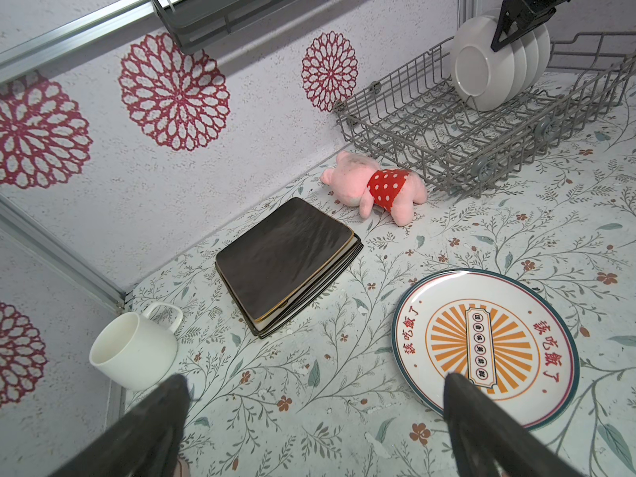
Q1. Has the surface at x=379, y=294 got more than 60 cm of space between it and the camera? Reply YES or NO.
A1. NO.

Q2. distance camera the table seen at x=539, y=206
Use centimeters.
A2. It's roughly 40.9 cm from the lens.

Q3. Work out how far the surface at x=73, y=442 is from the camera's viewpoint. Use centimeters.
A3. Estimated at 40.8 cm.

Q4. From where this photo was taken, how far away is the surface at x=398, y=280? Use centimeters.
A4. 40.9 cm.

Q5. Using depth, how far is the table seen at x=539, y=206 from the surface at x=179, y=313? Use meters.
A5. ~0.629 m

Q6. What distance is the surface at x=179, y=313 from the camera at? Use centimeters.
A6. Maybe 49.6 cm.

